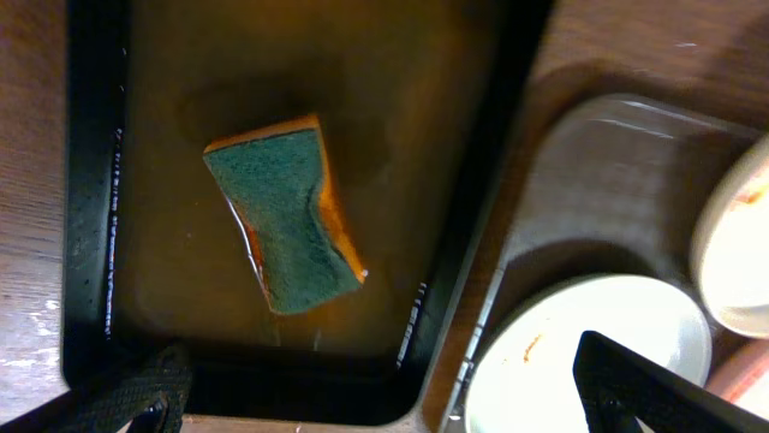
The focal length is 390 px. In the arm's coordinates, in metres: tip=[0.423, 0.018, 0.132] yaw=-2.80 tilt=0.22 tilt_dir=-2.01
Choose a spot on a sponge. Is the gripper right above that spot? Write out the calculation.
Sponge: pixel (268, 162)
Where the gripper would land: (347, 205)
Gap right in the picture ≈ -0.038 m
Gap up in the picture ≈ 0.030 m
Picture right, in the arm's axes = (cos(yaw), sin(yaw)) = (cos(-2.80), sin(-2.80)) = (-0.942, -0.335)
Picture up, in the arm's axes = (-sin(yaw), cos(yaw)) = (0.335, -0.942)
Move = gap right · picture right + gap up · picture up = -0.038 · (-0.942, -0.335) + 0.030 · (0.335, -0.942) = (0.046, -0.016) m
New position = tip + move = (0.423, 0.018) + (0.046, -0.016) = (0.469, 0.002) m
Length of the move = √(0.046² + (-0.016)²) = 0.049 m
Lined up (within 0.02 m)? 0.049 ≥ 0.02, so no
